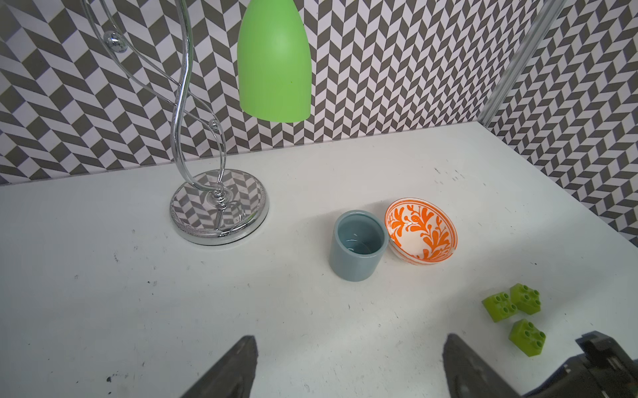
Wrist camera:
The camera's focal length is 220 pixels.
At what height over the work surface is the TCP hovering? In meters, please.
0.210 metres

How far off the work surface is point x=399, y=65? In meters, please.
0.147 metres

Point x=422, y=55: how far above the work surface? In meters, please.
0.165 metres

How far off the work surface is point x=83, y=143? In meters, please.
0.046 metres

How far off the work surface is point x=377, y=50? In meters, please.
0.174 metres

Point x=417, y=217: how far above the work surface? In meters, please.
0.033 metres

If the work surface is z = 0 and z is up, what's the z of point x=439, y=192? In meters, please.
0.000 metres

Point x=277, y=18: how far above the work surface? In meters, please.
0.257 metres

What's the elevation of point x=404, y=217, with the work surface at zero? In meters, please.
0.030 metres

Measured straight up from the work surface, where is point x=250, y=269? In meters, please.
0.000 metres

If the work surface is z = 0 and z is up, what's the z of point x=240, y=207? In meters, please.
0.020 metres

